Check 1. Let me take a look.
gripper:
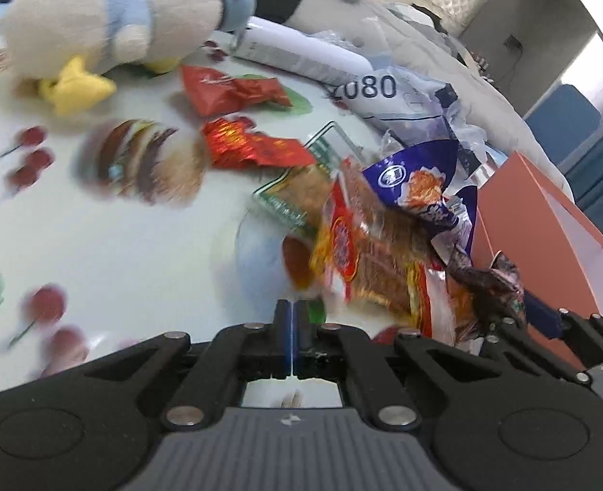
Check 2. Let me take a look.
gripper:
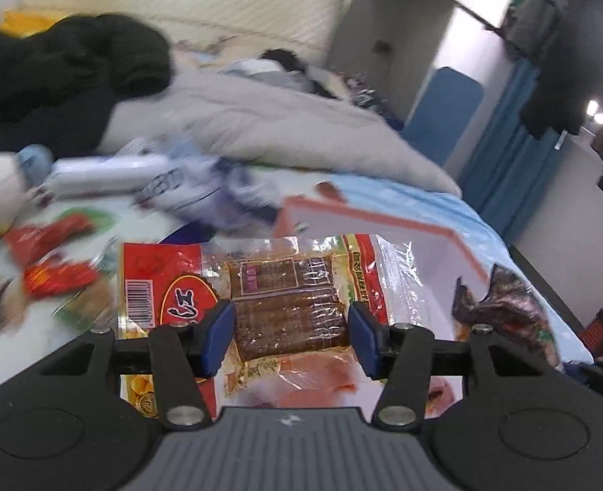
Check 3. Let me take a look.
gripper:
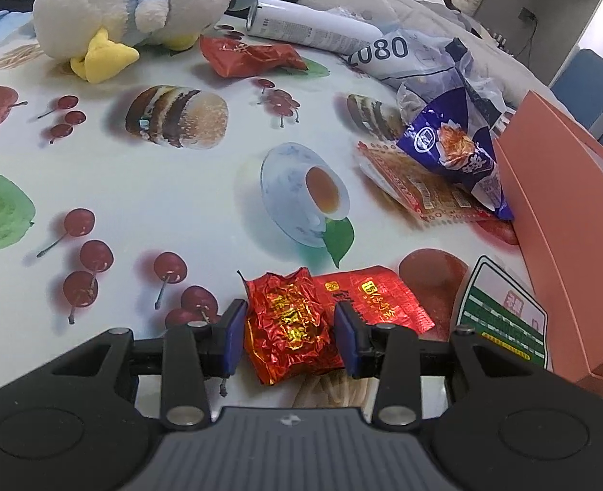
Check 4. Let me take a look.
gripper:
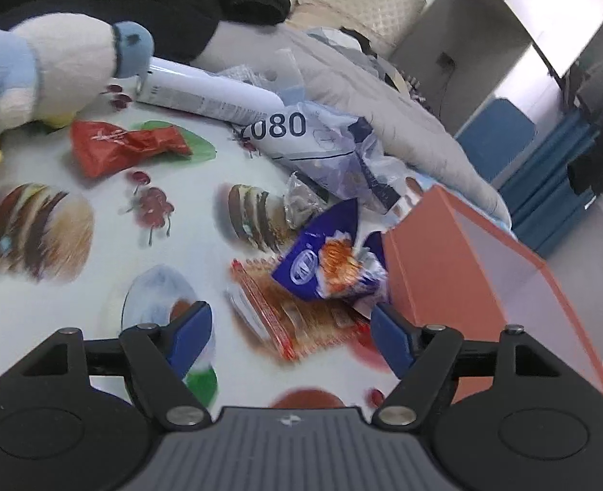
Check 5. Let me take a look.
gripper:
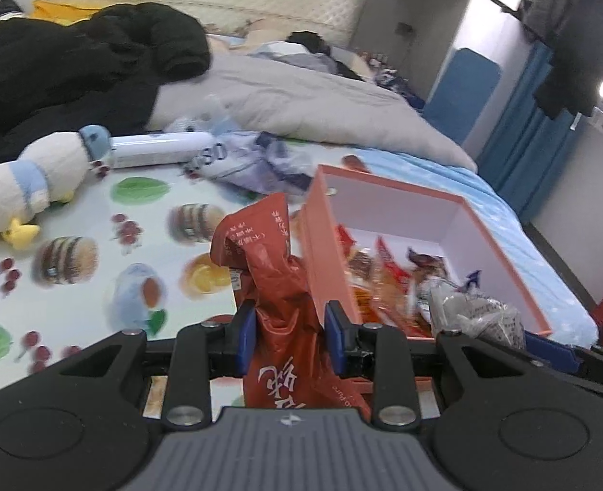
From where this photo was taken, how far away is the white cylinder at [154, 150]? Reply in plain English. The white cylinder at [154, 150] sits about 60.5cm away.
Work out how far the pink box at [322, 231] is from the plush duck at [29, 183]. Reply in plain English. Somewhere around 41.8cm.
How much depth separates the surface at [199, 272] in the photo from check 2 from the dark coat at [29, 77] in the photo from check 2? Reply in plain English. That's about 30.2cm.
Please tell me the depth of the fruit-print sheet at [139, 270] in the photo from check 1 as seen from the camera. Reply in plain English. About 19.3cm.
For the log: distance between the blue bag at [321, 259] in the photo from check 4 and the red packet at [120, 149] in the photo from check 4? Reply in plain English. roughly 20.5cm
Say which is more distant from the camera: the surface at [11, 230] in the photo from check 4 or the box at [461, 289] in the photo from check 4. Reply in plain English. The farther one is the box at [461, 289] in the photo from check 4.
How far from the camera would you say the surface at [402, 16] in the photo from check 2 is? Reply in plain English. Roughly 183.9cm.
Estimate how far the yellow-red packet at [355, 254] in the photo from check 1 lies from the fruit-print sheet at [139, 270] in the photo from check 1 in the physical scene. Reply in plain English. Estimated: 15.4cm.
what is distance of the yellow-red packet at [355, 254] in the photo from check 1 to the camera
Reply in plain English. Close to 27.0cm.
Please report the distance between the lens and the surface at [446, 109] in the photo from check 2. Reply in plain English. 167.9cm, roughly.
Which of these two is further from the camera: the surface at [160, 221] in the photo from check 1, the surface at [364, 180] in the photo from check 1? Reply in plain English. Looks like the surface at [364, 180] in the photo from check 1.
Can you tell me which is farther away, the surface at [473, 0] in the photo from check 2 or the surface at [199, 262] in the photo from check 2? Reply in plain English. I'd go with the surface at [473, 0] in the photo from check 2.
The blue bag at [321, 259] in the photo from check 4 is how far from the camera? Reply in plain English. Approximately 30.3cm.
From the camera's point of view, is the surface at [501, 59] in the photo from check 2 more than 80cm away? yes
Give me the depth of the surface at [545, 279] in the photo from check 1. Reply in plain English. Somewhere near 27.8cm.
